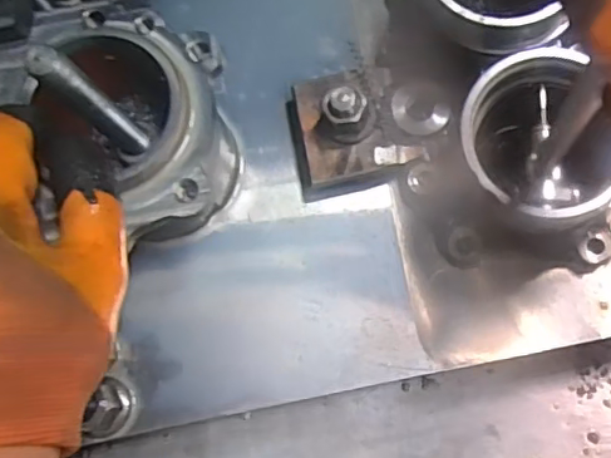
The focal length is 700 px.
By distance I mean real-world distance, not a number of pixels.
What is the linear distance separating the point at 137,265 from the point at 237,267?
0.183ft

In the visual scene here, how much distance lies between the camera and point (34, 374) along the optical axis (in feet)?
0.892

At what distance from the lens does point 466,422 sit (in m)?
0.412

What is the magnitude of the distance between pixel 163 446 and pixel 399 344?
0.162 m

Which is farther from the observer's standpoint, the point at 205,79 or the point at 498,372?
the point at 498,372

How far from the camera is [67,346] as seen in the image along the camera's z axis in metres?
0.280

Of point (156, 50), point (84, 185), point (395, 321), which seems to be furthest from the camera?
point (395, 321)

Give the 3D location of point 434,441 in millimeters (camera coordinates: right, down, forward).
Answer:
(78, 127, 414)

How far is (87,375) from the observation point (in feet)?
0.946

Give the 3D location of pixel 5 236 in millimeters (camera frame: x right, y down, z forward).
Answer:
(-103, 3, 267)

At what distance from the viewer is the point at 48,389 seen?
0.275m

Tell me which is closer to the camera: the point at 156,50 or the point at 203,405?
the point at 156,50

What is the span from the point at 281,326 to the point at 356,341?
4.4 centimetres

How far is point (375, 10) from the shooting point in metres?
0.436

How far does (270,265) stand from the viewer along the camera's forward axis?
419 mm

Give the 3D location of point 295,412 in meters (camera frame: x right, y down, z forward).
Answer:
(-0.004, 0.111, 0.432)

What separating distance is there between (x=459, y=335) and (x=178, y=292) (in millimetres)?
162

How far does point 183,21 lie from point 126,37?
0.101m

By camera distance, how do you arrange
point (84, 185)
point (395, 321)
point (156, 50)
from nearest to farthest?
point (84, 185)
point (156, 50)
point (395, 321)

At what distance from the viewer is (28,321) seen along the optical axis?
0.271m

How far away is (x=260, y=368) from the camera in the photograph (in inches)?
15.73

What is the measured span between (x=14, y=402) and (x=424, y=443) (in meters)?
0.237

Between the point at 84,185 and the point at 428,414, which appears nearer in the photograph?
the point at 84,185
